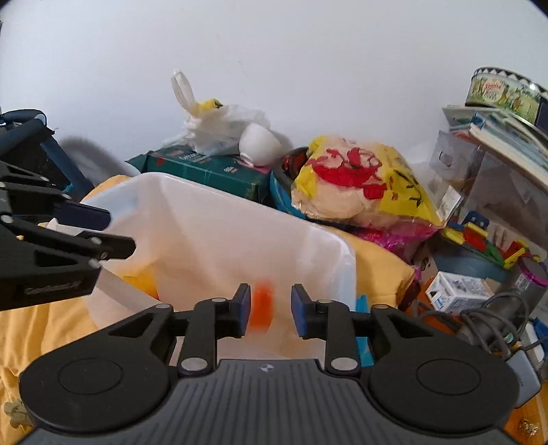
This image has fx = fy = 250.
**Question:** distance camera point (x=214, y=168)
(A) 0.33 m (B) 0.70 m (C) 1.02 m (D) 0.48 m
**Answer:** (D)

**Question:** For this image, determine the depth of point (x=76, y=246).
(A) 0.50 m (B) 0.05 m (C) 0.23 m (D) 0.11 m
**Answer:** (D)

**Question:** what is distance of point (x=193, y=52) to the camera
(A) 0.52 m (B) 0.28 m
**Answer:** (A)

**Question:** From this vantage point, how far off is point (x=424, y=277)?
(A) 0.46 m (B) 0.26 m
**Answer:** (A)

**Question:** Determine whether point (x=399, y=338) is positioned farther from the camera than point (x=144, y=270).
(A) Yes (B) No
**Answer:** (B)

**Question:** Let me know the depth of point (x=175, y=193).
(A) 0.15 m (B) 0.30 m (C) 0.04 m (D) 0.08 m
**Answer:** (B)

